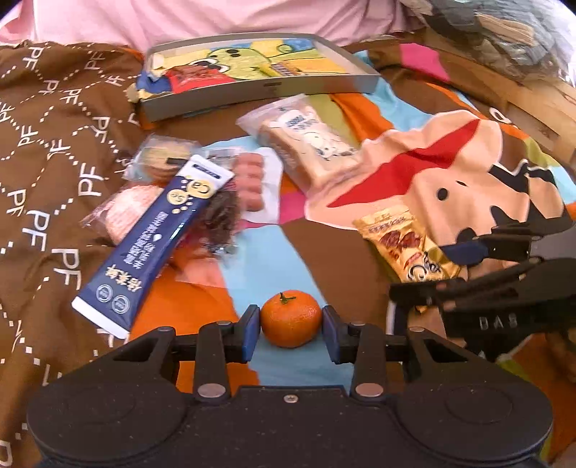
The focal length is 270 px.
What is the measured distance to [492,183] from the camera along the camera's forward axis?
24.3cm

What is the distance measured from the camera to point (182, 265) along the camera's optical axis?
0.194 metres

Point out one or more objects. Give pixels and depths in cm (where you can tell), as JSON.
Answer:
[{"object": "brown blanket", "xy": [54, 151]}, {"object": "blue tube", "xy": [155, 241], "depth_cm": 17.1}]

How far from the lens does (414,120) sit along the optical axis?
0.337 metres

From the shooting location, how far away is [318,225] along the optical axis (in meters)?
0.236

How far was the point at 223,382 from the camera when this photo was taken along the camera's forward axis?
63 millimetres

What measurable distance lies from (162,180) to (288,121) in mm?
148

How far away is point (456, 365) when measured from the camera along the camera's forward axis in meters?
0.063

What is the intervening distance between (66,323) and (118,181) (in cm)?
15.6

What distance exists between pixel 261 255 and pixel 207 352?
0.138 meters

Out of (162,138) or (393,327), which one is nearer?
(393,327)

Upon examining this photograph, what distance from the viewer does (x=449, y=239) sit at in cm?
22.3

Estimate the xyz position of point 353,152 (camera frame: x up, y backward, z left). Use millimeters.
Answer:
(106, -282, -70)

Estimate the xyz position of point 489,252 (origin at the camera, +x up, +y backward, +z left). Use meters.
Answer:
(-0.004, -0.172, -0.157)

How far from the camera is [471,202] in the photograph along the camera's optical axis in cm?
22.8

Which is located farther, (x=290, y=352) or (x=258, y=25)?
(x=258, y=25)

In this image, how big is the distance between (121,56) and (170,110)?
14.7 centimetres

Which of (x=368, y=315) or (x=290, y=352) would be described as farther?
(x=368, y=315)
